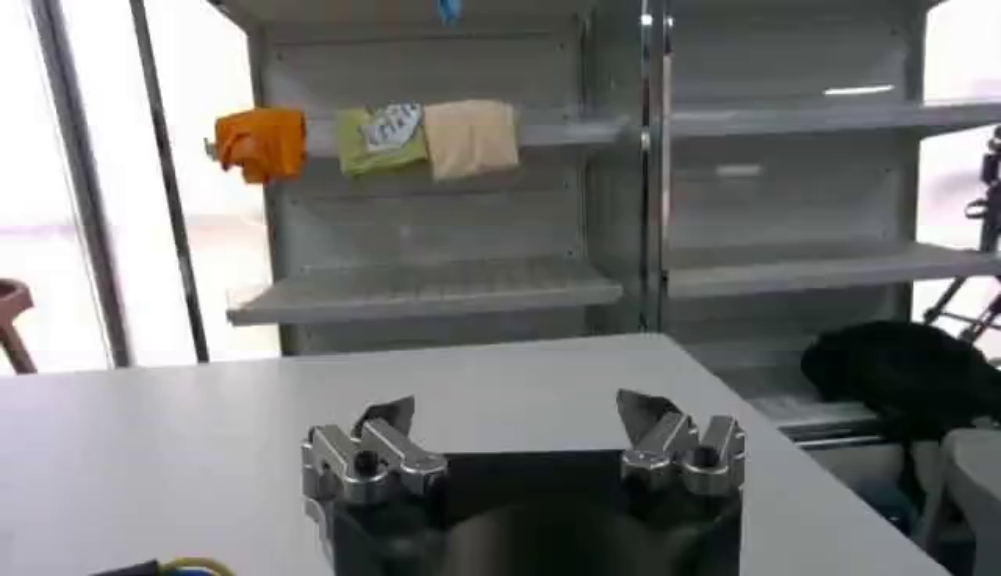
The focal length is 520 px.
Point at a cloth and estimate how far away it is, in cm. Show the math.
Location: (258, 135)
Edges: (216, 145), (304, 145)
Size in pixels = 304 - 216 = 88 px
Actual size ~ 18.6 cm
Distance from the camera = focal length * actual size / size in pixels = 520 * 18.6 / 88 = 109.9 cm
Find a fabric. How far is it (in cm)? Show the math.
Location: (380, 135)
Edges: (339, 143), (423, 136)
Size in pixels = sqrt((423 - 339)**2 + (143 - 136)**2) = 84 px
Actual size ~ 17.9 cm
Distance from the camera = focal length * actual size / size in pixels = 520 * 17.9 / 84 = 110.8 cm
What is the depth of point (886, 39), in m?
1.500
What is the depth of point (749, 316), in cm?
158.8
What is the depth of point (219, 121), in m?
1.090
